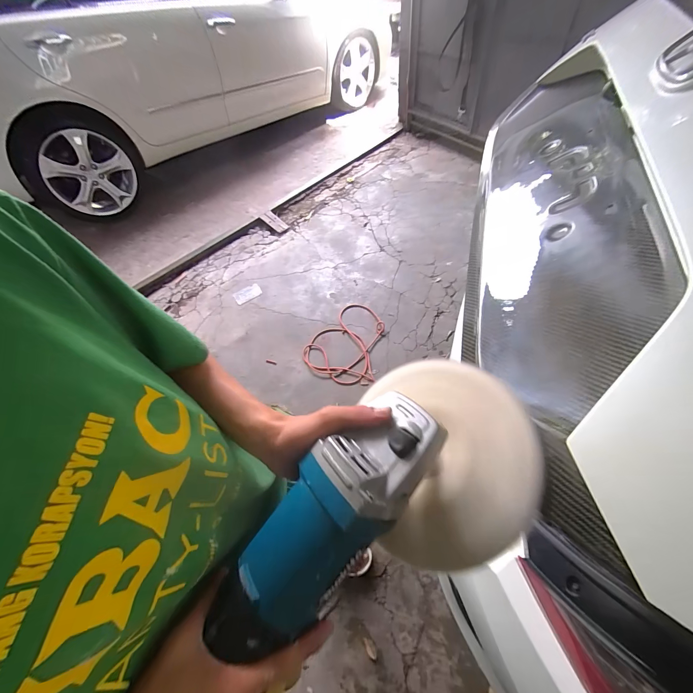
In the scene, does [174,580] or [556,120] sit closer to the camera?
[174,580]

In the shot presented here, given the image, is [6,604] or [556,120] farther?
[556,120]

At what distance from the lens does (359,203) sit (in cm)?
216.6

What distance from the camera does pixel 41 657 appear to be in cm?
16.6

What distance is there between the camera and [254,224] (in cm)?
203.9

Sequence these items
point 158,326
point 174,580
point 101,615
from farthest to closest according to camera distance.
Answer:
point 158,326 → point 174,580 → point 101,615

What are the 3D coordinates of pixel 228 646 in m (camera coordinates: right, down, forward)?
(-0.096, 0.243, 0.241)

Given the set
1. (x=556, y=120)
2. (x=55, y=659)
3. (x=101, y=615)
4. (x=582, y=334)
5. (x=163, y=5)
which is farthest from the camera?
(x=163, y=5)

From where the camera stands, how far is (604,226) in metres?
0.376

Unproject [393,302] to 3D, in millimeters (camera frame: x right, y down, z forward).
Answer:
(261, -247, 1675)

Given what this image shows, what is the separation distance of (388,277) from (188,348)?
1.574 m

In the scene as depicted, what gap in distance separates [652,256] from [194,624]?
571 millimetres

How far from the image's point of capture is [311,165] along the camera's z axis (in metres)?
2.354

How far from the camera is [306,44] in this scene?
6.585ft

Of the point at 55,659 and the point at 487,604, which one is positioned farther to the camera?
the point at 487,604

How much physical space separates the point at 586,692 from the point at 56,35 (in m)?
2.668

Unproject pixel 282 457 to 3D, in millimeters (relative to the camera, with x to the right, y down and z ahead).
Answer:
(-64, 111, 297)

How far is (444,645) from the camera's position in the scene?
0.957 meters

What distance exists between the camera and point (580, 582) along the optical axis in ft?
1.457

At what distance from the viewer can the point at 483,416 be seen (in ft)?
1.052

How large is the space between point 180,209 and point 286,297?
3.591 ft

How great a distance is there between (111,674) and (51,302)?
0.902 feet

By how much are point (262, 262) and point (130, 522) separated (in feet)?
6.119
